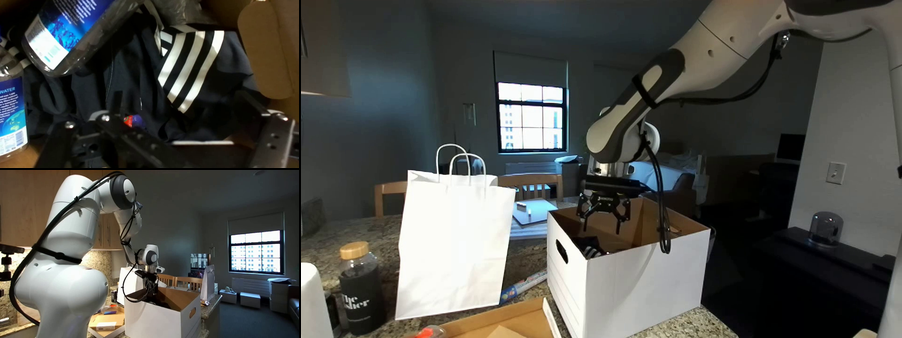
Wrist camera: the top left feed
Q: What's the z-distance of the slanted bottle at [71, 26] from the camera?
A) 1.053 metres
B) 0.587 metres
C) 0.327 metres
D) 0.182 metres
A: D
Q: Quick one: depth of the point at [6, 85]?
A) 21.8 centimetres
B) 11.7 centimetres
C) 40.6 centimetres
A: A
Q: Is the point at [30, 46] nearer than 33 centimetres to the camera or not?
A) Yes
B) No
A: A
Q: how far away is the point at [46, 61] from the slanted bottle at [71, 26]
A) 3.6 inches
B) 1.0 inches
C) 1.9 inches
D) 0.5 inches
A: C
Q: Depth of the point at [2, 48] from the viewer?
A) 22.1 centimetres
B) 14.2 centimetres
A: A
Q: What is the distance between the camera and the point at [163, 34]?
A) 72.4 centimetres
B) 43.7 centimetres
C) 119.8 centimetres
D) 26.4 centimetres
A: D
